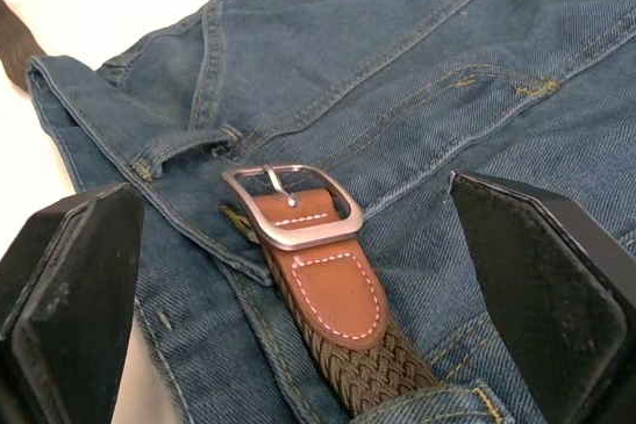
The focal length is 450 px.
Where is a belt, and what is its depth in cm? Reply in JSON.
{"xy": [331, 292], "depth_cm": 13.6}
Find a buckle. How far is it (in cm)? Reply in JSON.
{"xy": [288, 239], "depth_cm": 14.3}
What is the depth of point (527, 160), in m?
0.18
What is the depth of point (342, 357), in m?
0.12
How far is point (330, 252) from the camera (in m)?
0.15
